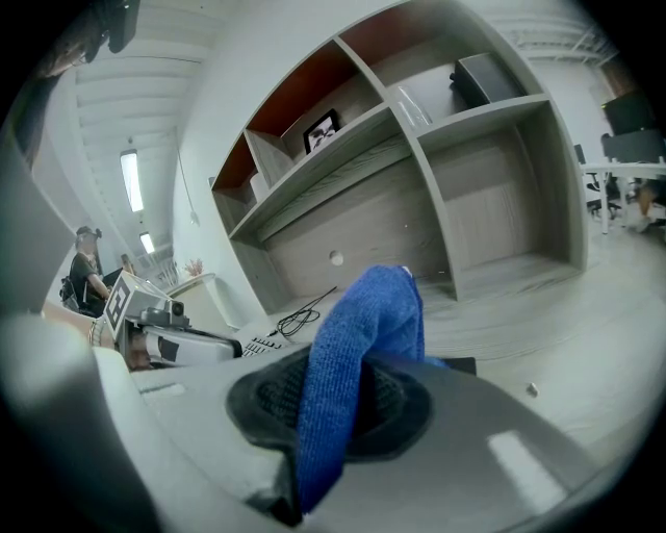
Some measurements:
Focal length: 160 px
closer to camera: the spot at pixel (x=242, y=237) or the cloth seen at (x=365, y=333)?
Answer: The cloth seen at (x=365, y=333).
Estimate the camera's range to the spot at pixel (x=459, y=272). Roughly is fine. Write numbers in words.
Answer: Twenty-one centimetres.
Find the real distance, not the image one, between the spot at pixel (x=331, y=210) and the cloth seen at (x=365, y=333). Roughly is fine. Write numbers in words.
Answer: Forty-one centimetres.
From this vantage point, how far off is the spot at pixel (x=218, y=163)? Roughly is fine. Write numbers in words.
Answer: Seventy-one centimetres.
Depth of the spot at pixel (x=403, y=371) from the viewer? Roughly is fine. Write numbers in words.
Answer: Six centimetres.
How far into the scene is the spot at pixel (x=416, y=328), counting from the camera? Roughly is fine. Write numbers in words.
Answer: Ten centimetres.
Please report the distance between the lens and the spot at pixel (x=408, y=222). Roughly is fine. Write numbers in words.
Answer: Thirty-five centimetres.
